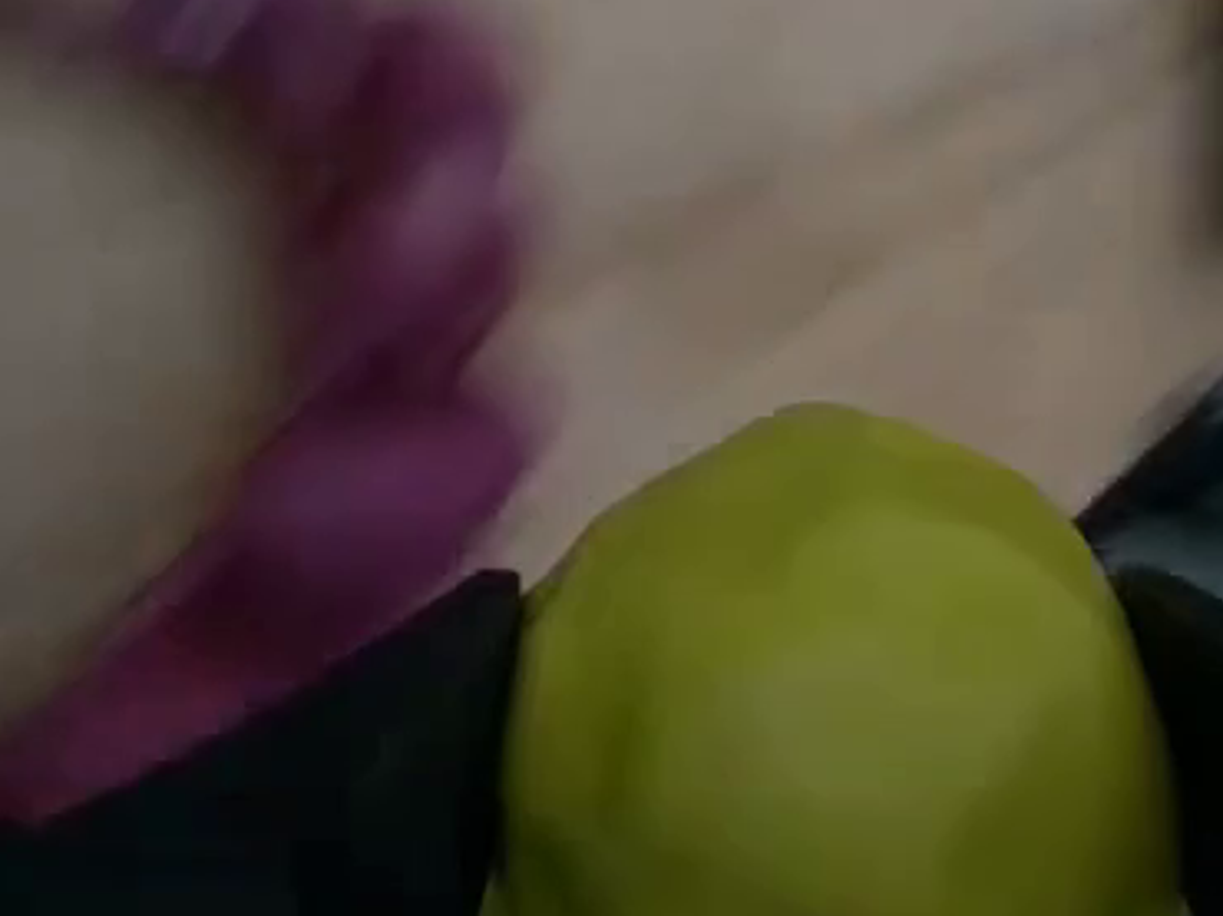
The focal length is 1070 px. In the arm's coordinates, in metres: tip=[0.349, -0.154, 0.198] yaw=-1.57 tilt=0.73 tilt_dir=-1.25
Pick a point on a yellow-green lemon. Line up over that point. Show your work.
Yellow-green lemon: at (814, 712)
Where the gripper would land: (333, 466)
Offset right in the image: about -0.021 m, after correcting for the viewing angle (in raw pixels, the point is right of the landing spot)
Offset up in the image: about 0.003 m
Image right, in the arm's axes = (cos(yaw), sin(yaw)) = (cos(-1.57), sin(-1.57)) = (0.001, -1.000)
Image up, in the arm's axes = (-sin(yaw), cos(yaw)) = (1.000, 0.001)
Move = offset right * image right + offset up * image up = -0.021 * (0.001, -1.000) + 0.003 * (1.000, 0.001) = (0.003, 0.021) m
Goal = tip + move = (0.349, -0.154) + (0.003, 0.021) = (0.352, -0.133) m
Distance to move = sqrt(0.003^2 + 0.021^2) = 0.021 m
Lined up already (within 0.02 m)? 0.021 >= 0.02, so no
